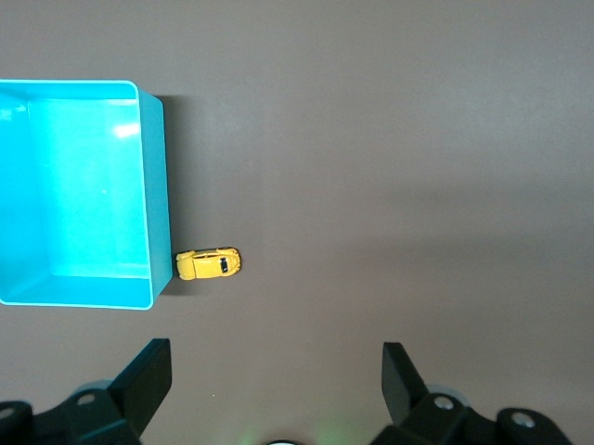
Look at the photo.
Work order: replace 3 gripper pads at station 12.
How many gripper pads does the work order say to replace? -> 3 gripper pads
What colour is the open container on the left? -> The container is bright blue.
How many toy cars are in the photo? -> One toy car
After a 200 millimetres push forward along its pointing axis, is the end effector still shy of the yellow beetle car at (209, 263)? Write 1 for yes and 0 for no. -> 1
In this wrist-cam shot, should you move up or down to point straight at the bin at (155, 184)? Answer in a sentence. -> To face the bin at (155, 184) head-on, the arm should shift in its camera frame up.
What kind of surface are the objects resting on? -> They are resting on a smooth, plain grey surface.
